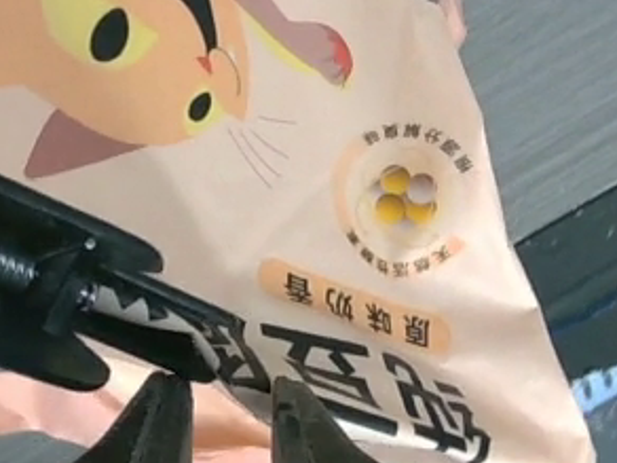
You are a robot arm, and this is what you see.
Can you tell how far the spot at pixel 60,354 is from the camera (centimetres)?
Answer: 13.6cm
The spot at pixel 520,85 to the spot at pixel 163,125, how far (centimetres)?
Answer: 20.6cm
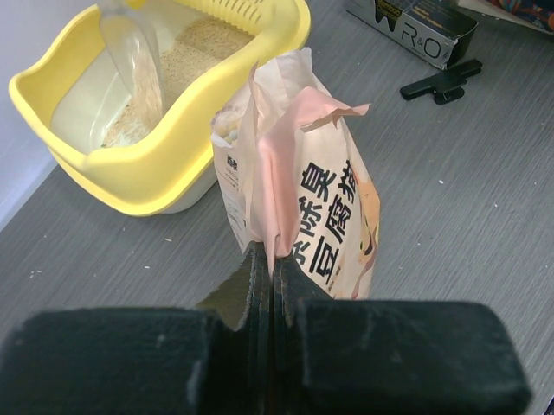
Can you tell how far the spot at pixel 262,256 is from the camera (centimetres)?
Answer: 12.4cm
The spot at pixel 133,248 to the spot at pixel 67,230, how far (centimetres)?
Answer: 12.5cm
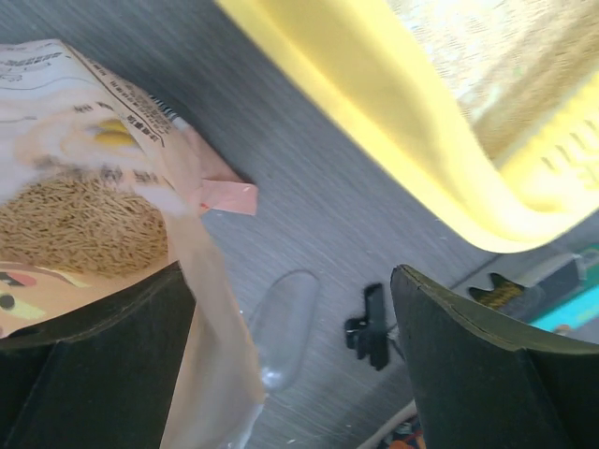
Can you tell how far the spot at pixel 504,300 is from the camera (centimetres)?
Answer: 33.9cm
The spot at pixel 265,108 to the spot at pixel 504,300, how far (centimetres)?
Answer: 27.6cm
